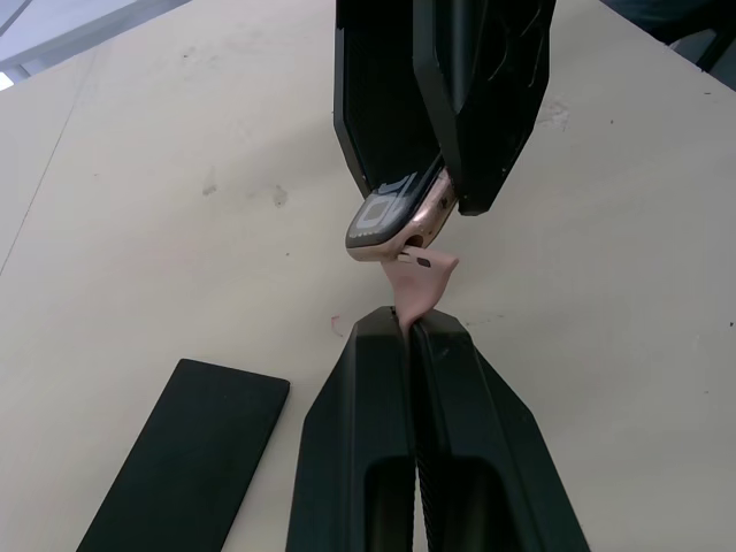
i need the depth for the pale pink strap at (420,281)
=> 89 mm.
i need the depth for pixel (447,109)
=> 79 mm.
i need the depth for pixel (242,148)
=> 297 mm.
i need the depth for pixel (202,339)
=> 207 mm.
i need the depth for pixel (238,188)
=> 270 mm.
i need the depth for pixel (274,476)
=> 160 mm.
